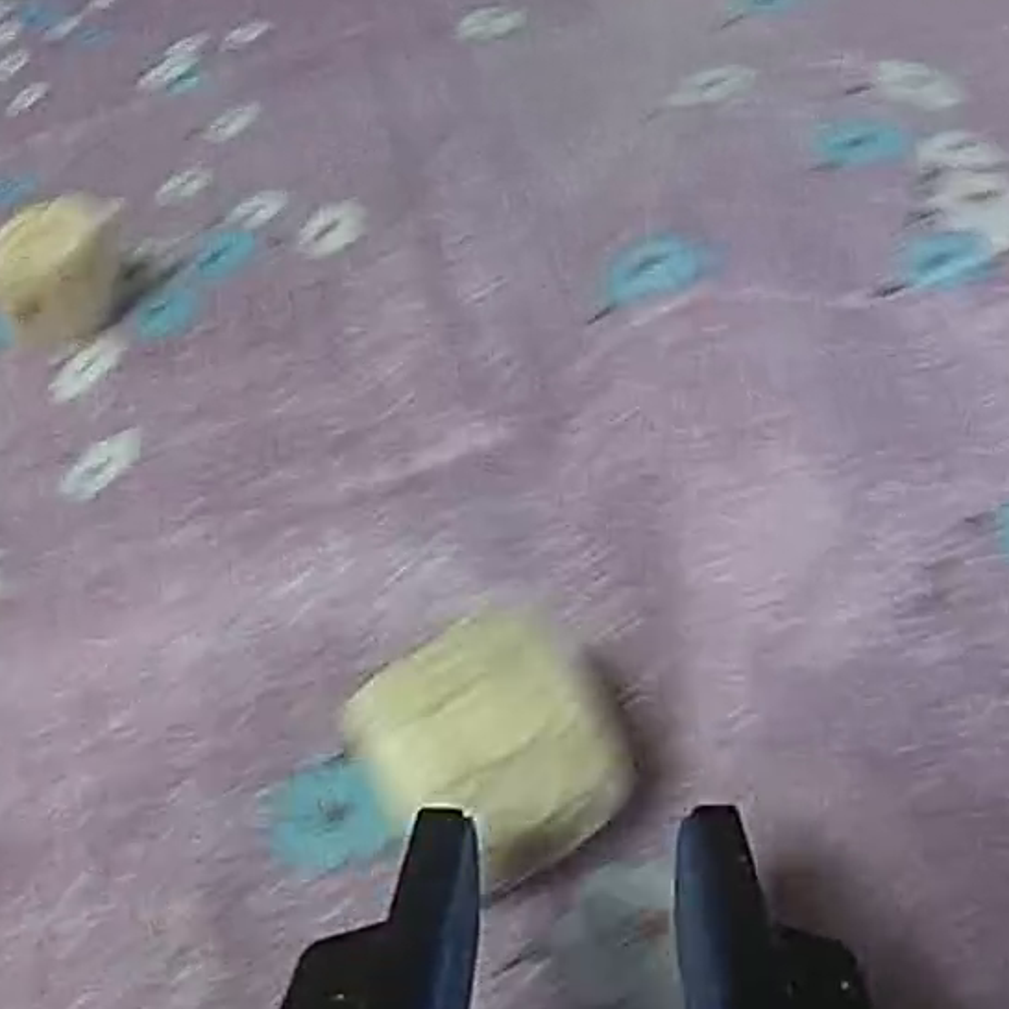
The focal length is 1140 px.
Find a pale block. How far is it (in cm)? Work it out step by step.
Position in the image: (494, 743)
Endpoints: (427, 639), (562, 860)
Span in pixels = √((562 − 427)² + (860 − 639)²) = 259 px
Physical span ≈ 3.4 cm
Depth = focal length × physical span ÷ span in pixels = 1140 × 3.4 ÷ 259 = 15.0 cm
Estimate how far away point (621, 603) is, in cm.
17.3
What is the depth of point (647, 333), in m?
0.200
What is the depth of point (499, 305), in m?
0.234
